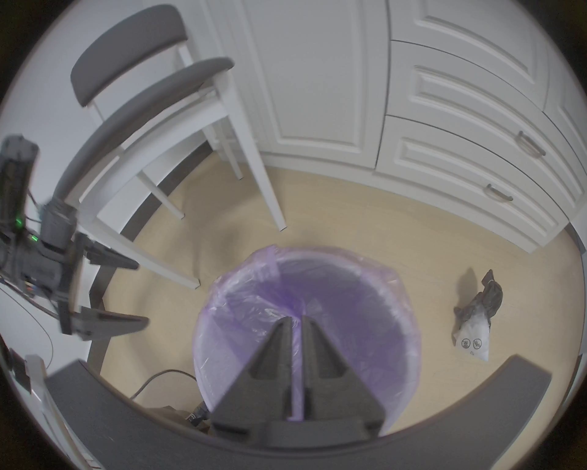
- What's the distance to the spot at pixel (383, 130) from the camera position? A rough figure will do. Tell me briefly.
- Close to 13 inches.
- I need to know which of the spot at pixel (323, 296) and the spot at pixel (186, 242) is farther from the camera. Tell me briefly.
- The spot at pixel (186, 242), by depth.
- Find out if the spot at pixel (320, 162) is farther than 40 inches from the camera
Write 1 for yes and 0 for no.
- 0
